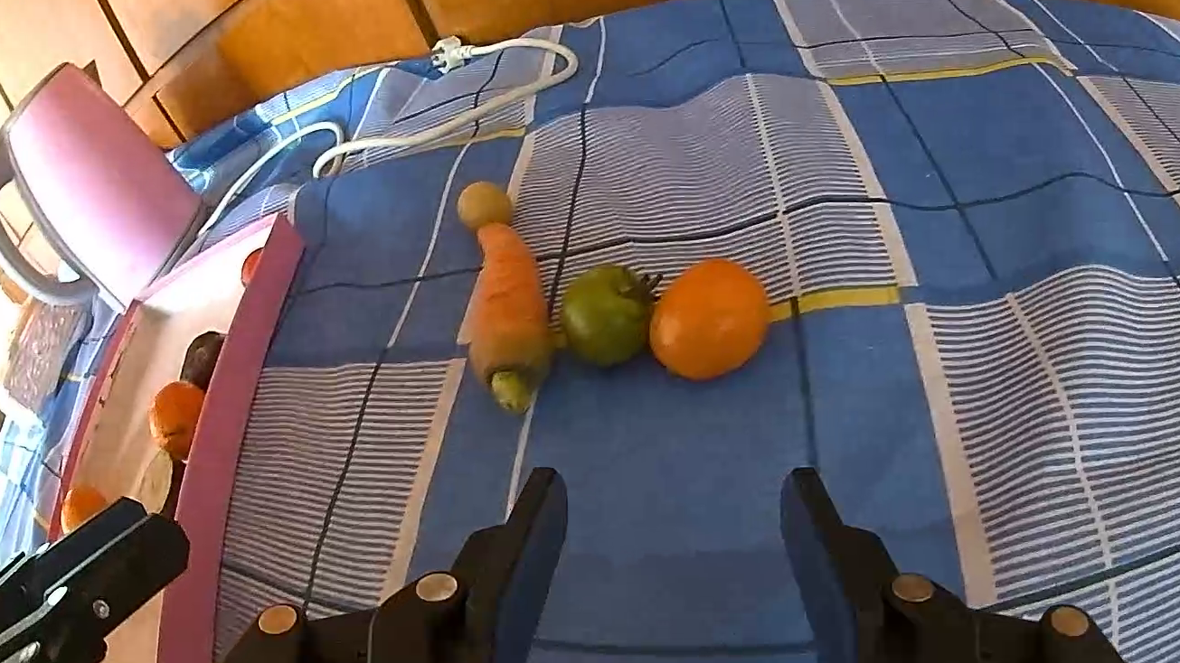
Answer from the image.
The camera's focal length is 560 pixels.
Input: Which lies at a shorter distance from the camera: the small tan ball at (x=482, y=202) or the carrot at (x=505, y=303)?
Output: The nearer one is the carrot.
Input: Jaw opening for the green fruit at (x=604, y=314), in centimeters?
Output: Around 2.9cm, I'd say.
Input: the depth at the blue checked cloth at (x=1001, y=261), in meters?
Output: Somewhere near 0.178m.
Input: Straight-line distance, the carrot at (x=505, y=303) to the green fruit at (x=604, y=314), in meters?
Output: About 0.037m, straight-line.
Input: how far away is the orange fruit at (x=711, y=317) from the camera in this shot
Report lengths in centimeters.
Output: Approximately 16.5cm.
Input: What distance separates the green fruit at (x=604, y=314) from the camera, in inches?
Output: Depth: 6.8in.
